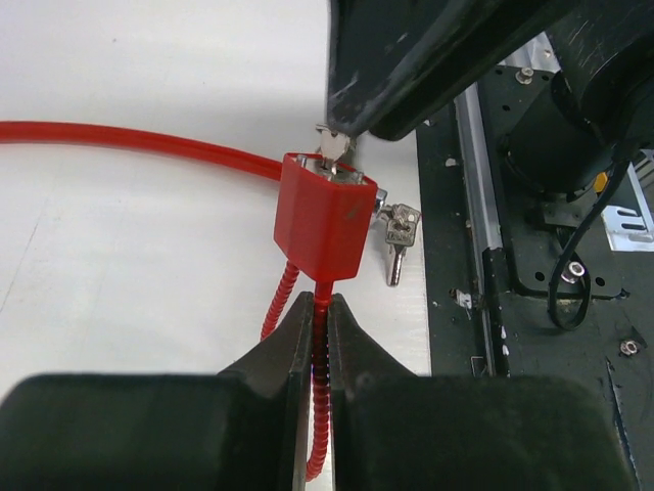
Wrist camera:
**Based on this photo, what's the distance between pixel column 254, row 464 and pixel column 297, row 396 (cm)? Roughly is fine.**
2 cm

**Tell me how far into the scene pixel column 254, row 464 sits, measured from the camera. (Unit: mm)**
44 mm

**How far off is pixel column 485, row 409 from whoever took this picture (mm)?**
32 mm

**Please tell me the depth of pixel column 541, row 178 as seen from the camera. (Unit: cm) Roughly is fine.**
26 cm

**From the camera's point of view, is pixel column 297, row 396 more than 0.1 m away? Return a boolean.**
false

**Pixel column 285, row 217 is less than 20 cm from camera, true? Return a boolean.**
true

